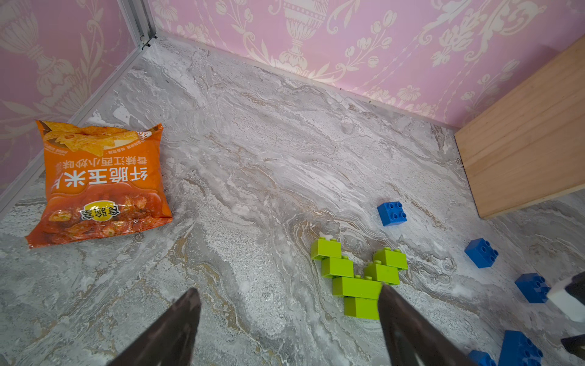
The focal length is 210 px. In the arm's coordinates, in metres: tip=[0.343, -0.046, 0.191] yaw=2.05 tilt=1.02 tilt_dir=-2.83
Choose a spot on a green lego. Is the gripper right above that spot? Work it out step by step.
Green lego: at (384, 273)
Where the gripper would land: (253, 303)
Offset right in the picture ≈ 0.163 m
Offset up in the picture ≈ 0.030 m
Picture right, in the arm's axes = (cos(yaw), sin(yaw)) = (cos(2.05), sin(2.05)) = (-0.461, 0.887)
Picture up, in the arm's axes = (-sin(yaw), cos(yaw)) = (-0.887, -0.461)
Move = offset right × picture right + offset up × picture up = 0.163 × (-0.461, 0.887) + 0.030 × (-0.887, -0.461) = (-0.102, 0.131) m
Goal = tip + move = (0.343, -0.046) + (-0.102, 0.131) = (0.241, 0.085) m
Length of the move = √((-0.102)² + 0.131²) = 0.166 m
Lined up (within 0.02 m)? 0.166 ≥ 0.02, so no
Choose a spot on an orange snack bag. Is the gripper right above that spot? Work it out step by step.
Orange snack bag: at (106, 199)
Where the gripper would land: (253, 303)
Offset right in the picture ≈ -0.170 m
Offset up in the picture ≈ 0.093 m
Picture right, in the arm's axes = (cos(yaw), sin(yaw)) = (cos(2.05), sin(2.05)) = (-0.461, 0.887)
Picture up, in the arm's axes = (-sin(yaw), cos(yaw)) = (-0.887, -0.461)
Move = offset right × picture right + offset up × picture up = -0.170 × (-0.461, 0.887) + 0.093 × (-0.887, -0.461) = (-0.004, -0.194) m
Goal = tip + move = (0.343, -0.046) + (-0.004, -0.194) = (0.339, -0.240) m
Length of the move = √((-0.004)² + (-0.194)²) = 0.194 m
Lined up (within 0.02 m)? 0.194 ≥ 0.02, so no
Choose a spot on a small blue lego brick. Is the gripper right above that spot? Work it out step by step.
Small blue lego brick: at (480, 252)
Where the gripper would land: (253, 303)
Offset right in the picture ≈ 0.356 m
Offset up in the picture ≈ 0.065 m
Picture right, in the arm's axes = (cos(yaw), sin(yaw)) = (cos(2.05), sin(2.05)) = (-0.461, 0.887)
Picture up, in the arm's axes = (-sin(yaw), cos(yaw)) = (-0.887, -0.461)
Move = offset right × picture right + offset up × picture up = 0.356 × (-0.461, 0.887) + 0.065 × (-0.887, -0.461) = (-0.222, 0.286) m
Goal = tip + move = (0.343, -0.046) + (-0.222, 0.286) = (0.121, 0.240) m
Length of the move = √((-0.222)² + 0.286²) = 0.362 m
Lined up (within 0.02 m)? 0.362 ≥ 0.02, so no
